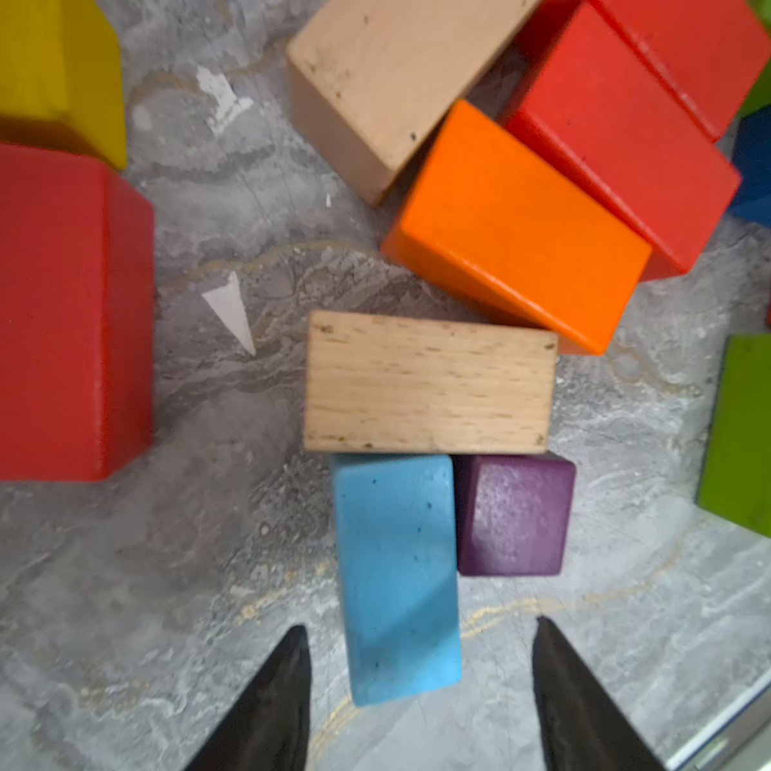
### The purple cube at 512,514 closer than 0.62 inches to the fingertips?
No.

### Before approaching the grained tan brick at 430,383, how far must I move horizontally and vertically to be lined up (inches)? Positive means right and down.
0.1, -1.8

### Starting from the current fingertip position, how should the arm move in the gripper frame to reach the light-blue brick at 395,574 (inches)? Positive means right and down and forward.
-0.2, -0.3, 0.4

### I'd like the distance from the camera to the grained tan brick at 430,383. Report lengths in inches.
3.8

